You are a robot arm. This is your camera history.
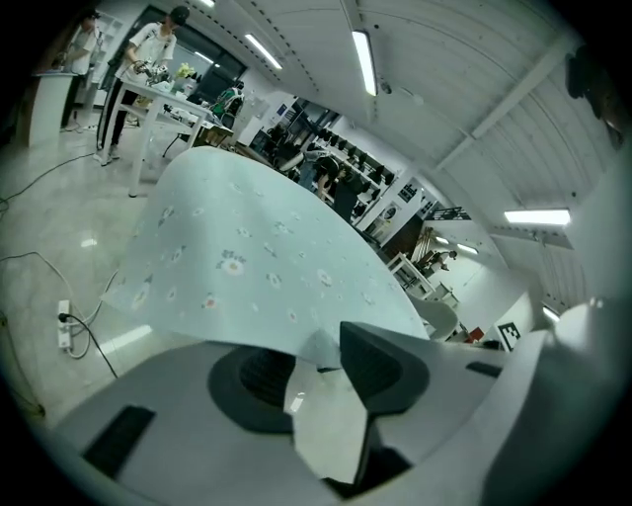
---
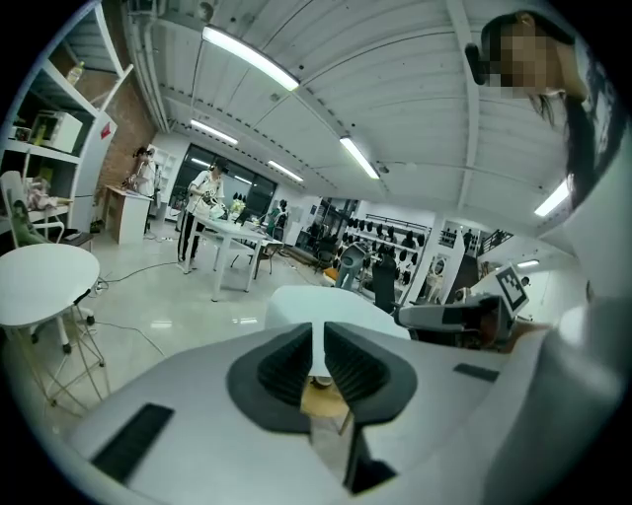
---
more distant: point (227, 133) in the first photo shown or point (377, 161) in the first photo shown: point (377, 161) in the first photo shown
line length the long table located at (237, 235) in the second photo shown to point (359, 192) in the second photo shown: 4.2 metres
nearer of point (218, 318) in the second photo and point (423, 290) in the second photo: point (218, 318) in the second photo
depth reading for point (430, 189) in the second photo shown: 2.7 metres
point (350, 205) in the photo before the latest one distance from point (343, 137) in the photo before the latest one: 2.3 metres
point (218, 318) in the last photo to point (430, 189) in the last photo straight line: 4.3 metres
